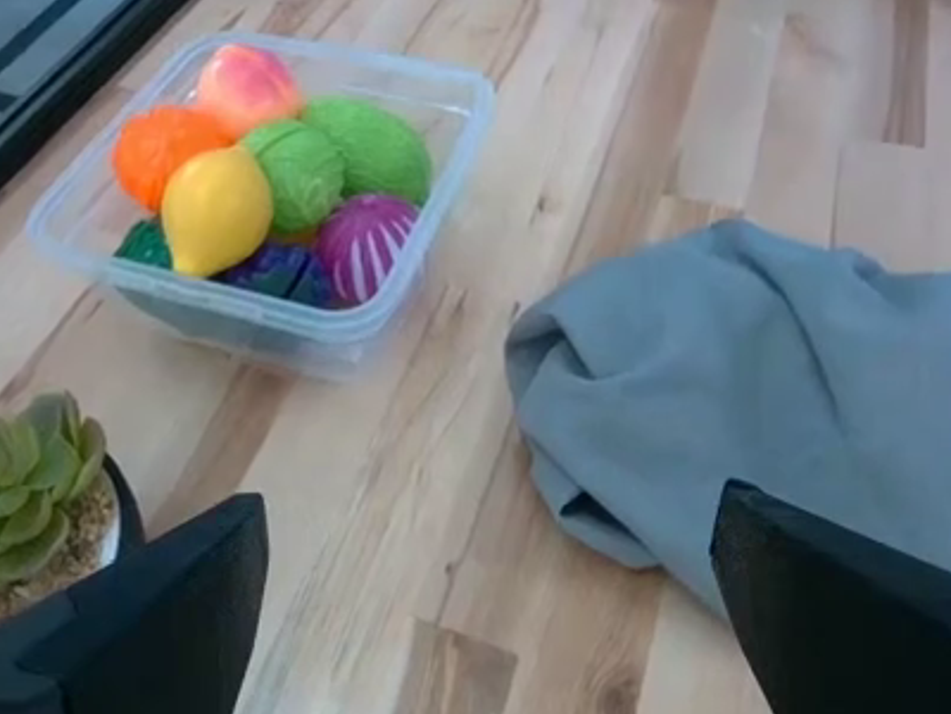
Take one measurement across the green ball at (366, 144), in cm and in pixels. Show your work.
Actual span ≈ 4.4 cm
Opposite edges: (360, 193), (372, 106)
Apparent span = √((372 - 360)² + (193 - 106)²) = 88 px
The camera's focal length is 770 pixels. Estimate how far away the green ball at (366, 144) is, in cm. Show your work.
Depth = focal length · actual span / apparent span = 770 · 4.4 / 88 = 38.5 cm
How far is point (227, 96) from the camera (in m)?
0.362
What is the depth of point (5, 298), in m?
0.395
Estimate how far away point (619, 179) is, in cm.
42.2
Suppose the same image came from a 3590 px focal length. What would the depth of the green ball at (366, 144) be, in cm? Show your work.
Depth = focal length · actual span / apparent span = 3590 · 4.4 / 88 = 179.5 cm
